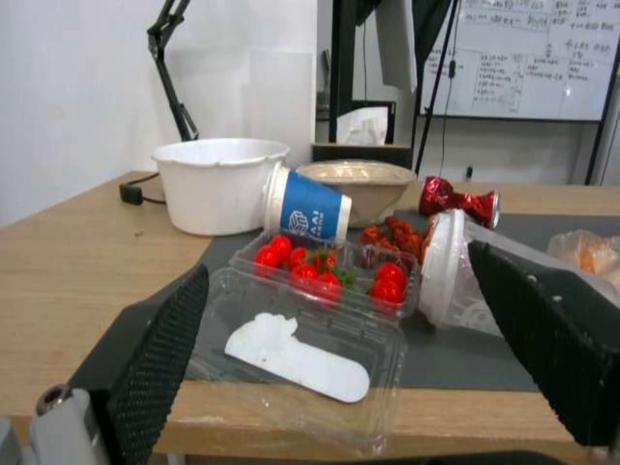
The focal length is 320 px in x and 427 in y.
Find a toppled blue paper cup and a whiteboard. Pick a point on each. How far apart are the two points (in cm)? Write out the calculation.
Toppled blue paper cup: at (302, 205), depth ~ 42.9 cm
Whiteboard: at (535, 59), depth ~ 240.1 cm
Difference across the image ~ 199.9 cm
Depth difference = 240.1 - 42.9 = 197.2 cm
Total distance = sqrt(difference across the image**2 + depth difference**2) = sqrt(199.9**2 + 197.2**2) = 280.8 cm
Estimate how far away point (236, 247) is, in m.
0.449
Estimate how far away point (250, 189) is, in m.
0.462
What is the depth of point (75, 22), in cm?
73.9
